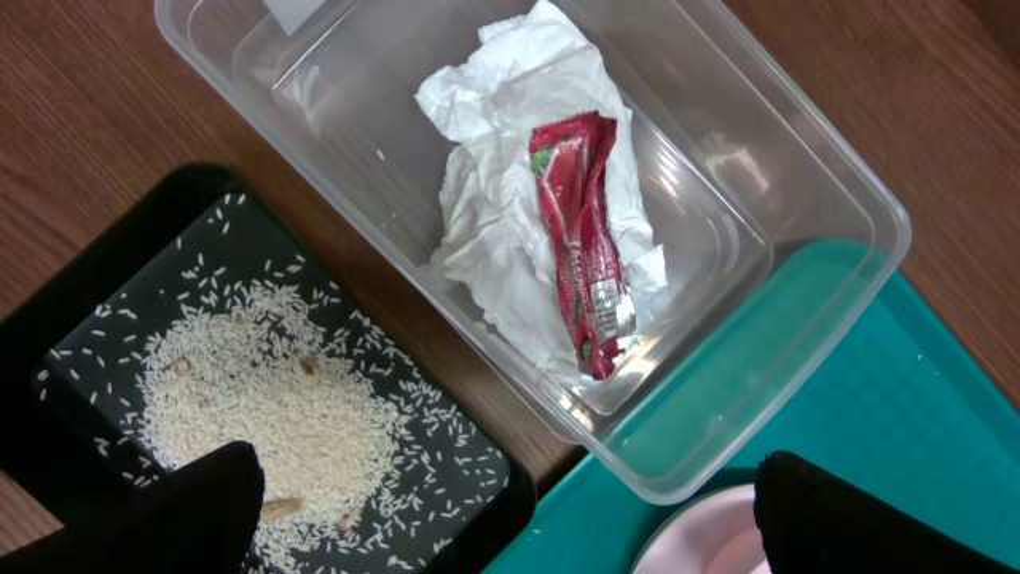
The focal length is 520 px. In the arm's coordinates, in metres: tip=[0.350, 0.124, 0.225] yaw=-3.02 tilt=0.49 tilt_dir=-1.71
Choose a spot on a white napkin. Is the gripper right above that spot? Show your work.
White napkin: at (533, 80)
Spot straight below the gripper: (460, 347)
Gap right in the picture ≈ 0.038 m
Gap up in the picture ≈ 0.153 m
Picture right, in the arm's axes = (cos(yaw), sin(yaw)) = (cos(-3.02), sin(-3.02)) = (-0.993, -0.121)
Picture up, in the arm's axes = (-sin(yaw), cos(yaw)) = (0.121, -0.993)
Move = gap right × picture right + gap up × picture up = 0.038 × (-0.993, -0.121) + 0.153 × (0.121, -0.993) = (-0.019, -0.157) m
New position = tip + move = (0.350, 0.124) + (-0.019, -0.157) = (0.331, -0.033) m
Distance to move = √((-0.019)² + (-0.157)²) = 0.158 m
Lined up (within 0.02 m)? 0.158 ≥ 0.02, so no
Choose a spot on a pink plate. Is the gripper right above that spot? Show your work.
Pink plate: at (706, 542)
Spot straight below the gripper: (460, 347)
Gap right in the picture ≈ 0.159 m
Gap up in the picture ≈ -0.127 m
Picture right, in the arm's axes = (cos(yaw), sin(yaw)) = (cos(-3.02), sin(-3.02)) = (-0.993, -0.121)
Picture up, in the arm's axes = (-sin(yaw), cos(yaw)) = (0.121, -0.993)
Move = gap right × picture right + gap up × picture up = 0.159 × (-0.993, -0.121) + (-0.127) × (0.121, -0.993) = (-0.173, 0.107) m
New position = tip + move = (0.350, 0.124) + (-0.173, 0.107) = (0.177, 0.231) m
Distance to move = √((-0.173)² + 0.107²) = 0.203 m
Lined up (within 0.02 m)? 0.203 ≥ 0.02, so no
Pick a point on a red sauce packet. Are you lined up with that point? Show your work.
Red sauce packet: at (571, 144)
Spot straight below the gripper: (460, 347)
Gap right in the picture ≈ 0.055 m
Gap up in the picture ≈ 0.113 m
Picture right, in the arm's axes = (cos(yaw), sin(yaw)) = (cos(-3.02), sin(-3.02)) = (-0.993, -0.121)
Picture up, in the arm's axes = (-sin(yaw), cos(yaw)) = (0.121, -0.993)
Move = gap right × picture right + gap up × picture up = 0.055 × (-0.993, -0.121) + 0.113 × (0.121, -0.993) = (-0.041, -0.119) m
New position = tip + move = (0.350, 0.124) + (-0.041, -0.119) = (0.309, 0.005) m
Distance to move = √((-0.041)² + (-0.119)²) = 0.126 m
Lined up (within 0.02 m)? 0.126 ≥ 0.02, so no
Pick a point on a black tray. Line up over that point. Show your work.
Black tray: at (121, 305)
Spot straight below the gripper: (460, 347)
Gap right in the picture ≈ -0.197 m
Gap up in the picture ≈ 0.026 m
Picture right, in the arm's axes = (cos(yaw), sin(yaw)) = (cos(-3.02), sin(-3.02)) = (-0.993, -0.121)
Picture up, in the arm's axes = (-sin(yaw), cos(yaw)) = (0.121, -0.993)
Move = gap right × picture right + gap up × picture up = -0.197 × (-0.993, -0.121) + 0.026 × (0.121, -0.993) = (0.199, -0.002) m
New position = tip + move = (0.350, 0.124) + (0.199, -0.002) = (0.549, 0.122) m
Distance to move = √(0.199² + (-0.002)²) = 0.199 m
Lined up before moving (within 0.02 m)? 0.199 ≥ 0.02, so no
